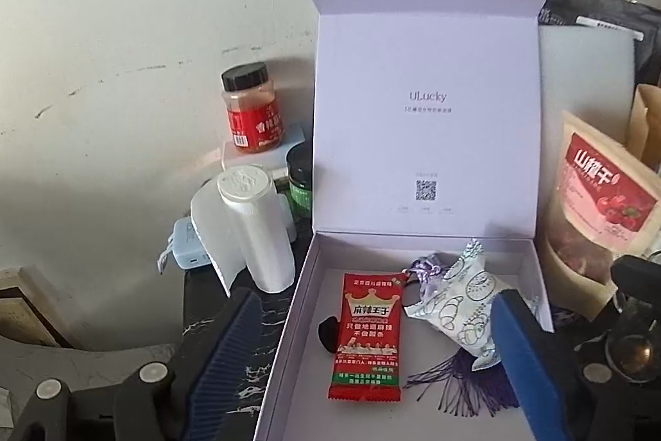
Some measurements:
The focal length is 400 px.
### If the picture were mirrored top-to-bottom, would the puffy white printed packet @ (461,311) then sit nearer the top edge than the red-labelled jar?
yes

### If the camera panned left, would the purple tasselled pouch's distance from the centre of the view grow?
yes

### Nudging the puffy white printed packet @ (461,311) so it sits further from the image's vertical centre line means moving it which way, right or left?
right

### If the two objects switched spots, which would shift left in the camera's view, the flat red snack packet @ (371,336) or the red-labelled jar?
the flat red snack packet

### In image pixels, stepping by dx = x of the flat red snack packet @ (371,336) minus x of the red-labelled jar moves you which way, left or right?
right

### If the puffy white printed packet @ (461,311) were perfectly sharp in this shot, would any blur on the red-labelled jar come from it being in front of the focus or behind the focus?
behind the focus

